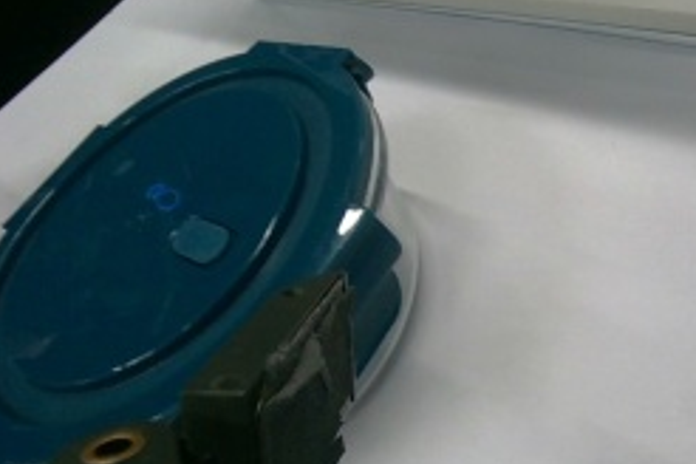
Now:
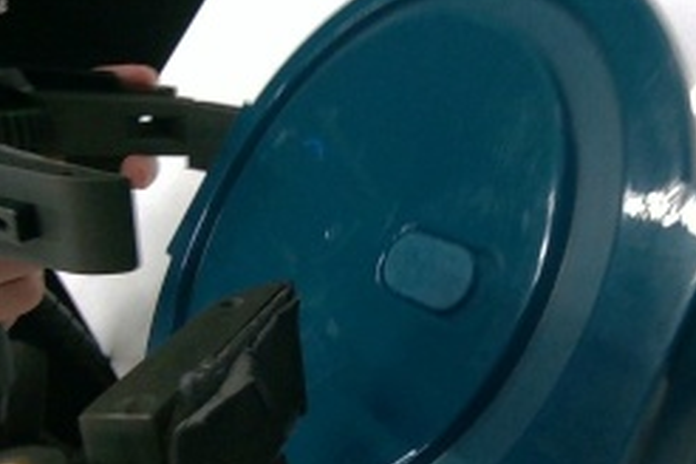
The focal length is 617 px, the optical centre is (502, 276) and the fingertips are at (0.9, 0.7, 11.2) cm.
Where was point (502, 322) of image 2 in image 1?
[237, 269]
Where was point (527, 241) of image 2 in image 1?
[261, 226]
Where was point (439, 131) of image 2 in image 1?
[221, 159]
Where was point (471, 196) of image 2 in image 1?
[236, 199]
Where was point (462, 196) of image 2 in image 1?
[231, 199]
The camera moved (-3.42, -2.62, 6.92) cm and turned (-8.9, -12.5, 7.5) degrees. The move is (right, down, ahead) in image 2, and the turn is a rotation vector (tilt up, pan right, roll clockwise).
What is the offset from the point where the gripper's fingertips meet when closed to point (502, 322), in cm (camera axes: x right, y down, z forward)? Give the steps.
In image 1: (237, 269)
Lens distortion: small
Corrected for the turn = (237, 269) rotated by (8.9, 12.5, -7.5) degrees = (378, 200)
Disparity in x = 378 - 502 = -124 px
Pixels from centre = 378 - 502 = -124 px
Depth = (focal length · move right - pixels from centre · move ahead) / disparity = (617 · (-3.42) - (-124) · 6.92) / (-124) = (-2110.14 - (-858.08)) / (-124) = -1252.06 / (-124) = 10.1 cm
Right of the camera = (x - centre x) · depth / focal length = (502 - 502) · 10.1 / 617 = 0.0 cm
Down from the camera = (y - centre y) · depth / focal length = (322 - 276) · 10.1 / 617 = 0.8 cm
Offset = (right, down, depth) - fingertips = (0.0, 0.8, 10.1) - (0.9, 0.7, 11.2) = (-0.9, 0.1, -1.1) cm
Would the fingertips close on that exact spot? yes
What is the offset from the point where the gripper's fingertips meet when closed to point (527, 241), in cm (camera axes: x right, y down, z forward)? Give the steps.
In image 1: (261, 226)
Lens distortion: small
Corrected for the turn = (261, 226) rotated by (8.9, 12.5, -7.5) degrees = (392, 156)
Disparity in x = 392 - 527 = -135 px
Pixels from centre = 392 - 502 = -110 px
Depth = (focal length · move right - pixels from centre · move ahead) / disparity = (617 · (-3.42) - (-110) · 6.92) / (-135) = (-2110.14 - (-761.2)) / (-135) = -1348.94 / (-135) = 10.0 cm
Right of the camera = (x - centre x) · depth / focal length = (527 - 502) · 10.0 / 617 = 0.4 cm
Down from the camera = (y - centre y) · depth / focal length = (241 - 276) · 10.0 / 617 = -0.6 cm
Offset = (right, down, depth) - fingertips = (0.4, -0.6, 10.0) - (0.9, 0.7, 11.2) = (-0.5, -1.3, -1.2) cm
Would the fingertips close on that exact spot? maybe
